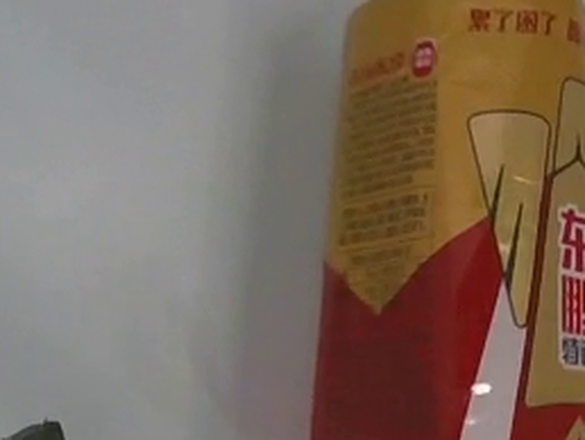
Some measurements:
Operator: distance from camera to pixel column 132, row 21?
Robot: about 26.5 cm
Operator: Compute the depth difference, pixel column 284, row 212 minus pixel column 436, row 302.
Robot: about 6.8 cm
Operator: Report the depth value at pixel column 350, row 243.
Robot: about 20.9 cm
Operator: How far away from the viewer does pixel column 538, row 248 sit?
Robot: about 19.5 cm
